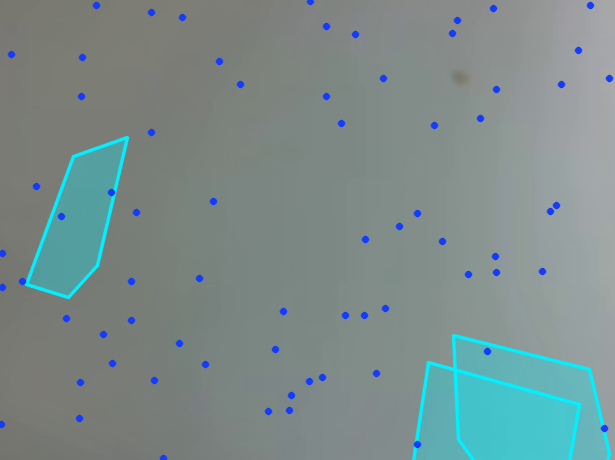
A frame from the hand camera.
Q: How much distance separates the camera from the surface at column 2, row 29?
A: 0.483 meters
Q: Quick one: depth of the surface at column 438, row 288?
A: 0.392 meters
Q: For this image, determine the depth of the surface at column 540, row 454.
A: 0.352 meters
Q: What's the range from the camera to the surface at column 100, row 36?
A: 0.479 meters
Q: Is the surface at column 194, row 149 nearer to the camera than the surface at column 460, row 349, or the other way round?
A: The surface at column 460, row 349
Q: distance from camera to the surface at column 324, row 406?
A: 0.367 meters
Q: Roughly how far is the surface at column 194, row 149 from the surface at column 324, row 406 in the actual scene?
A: 0.134 meters
